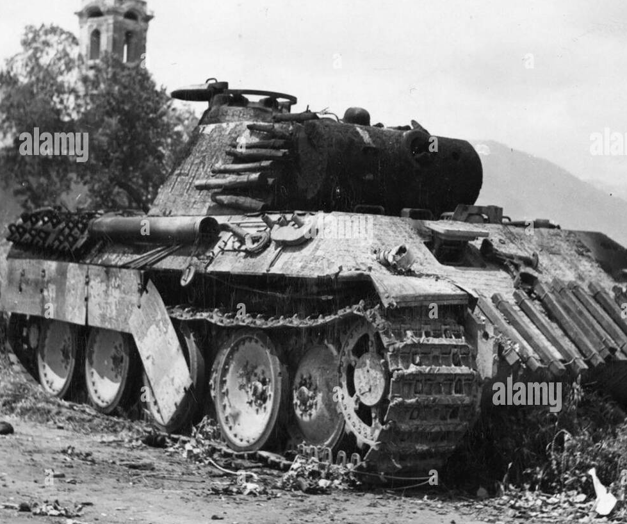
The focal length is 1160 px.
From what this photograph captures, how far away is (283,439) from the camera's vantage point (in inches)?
402

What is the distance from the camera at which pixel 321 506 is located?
824 cm

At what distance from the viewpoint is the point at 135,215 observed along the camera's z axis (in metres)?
12.5

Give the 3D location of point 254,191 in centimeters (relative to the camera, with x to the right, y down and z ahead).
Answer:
(-58, -69, 1139)

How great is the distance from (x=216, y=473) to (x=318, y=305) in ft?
5.44

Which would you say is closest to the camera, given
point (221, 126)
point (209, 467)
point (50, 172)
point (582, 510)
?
point (582, 510)

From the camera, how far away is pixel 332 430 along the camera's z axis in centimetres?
965

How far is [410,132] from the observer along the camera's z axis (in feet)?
39.1

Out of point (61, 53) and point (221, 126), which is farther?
point (61, 53)

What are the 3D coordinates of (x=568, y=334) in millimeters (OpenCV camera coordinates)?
(2095, 592, 9514)

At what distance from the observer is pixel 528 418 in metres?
9.13

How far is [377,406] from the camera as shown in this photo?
8.81 metres

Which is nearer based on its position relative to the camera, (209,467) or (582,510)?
(582,510)

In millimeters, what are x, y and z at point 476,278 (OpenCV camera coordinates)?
(1387, 144, 9848)

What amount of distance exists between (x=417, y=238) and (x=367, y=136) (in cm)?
181

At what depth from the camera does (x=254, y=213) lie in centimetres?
1110

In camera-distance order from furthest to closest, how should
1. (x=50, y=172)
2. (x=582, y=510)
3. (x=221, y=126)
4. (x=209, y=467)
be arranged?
(x=50, y=172) → (x=221, y=126) → (x=209, y=467) → (x=582, y=510)

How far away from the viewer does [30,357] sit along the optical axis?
14.2 metres

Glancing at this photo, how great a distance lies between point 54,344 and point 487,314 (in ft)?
21.0

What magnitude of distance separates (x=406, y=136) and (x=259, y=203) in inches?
69.9

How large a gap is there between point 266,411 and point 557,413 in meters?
2.66

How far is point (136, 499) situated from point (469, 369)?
2.63 metres

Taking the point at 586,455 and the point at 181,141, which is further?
the point at 181,141
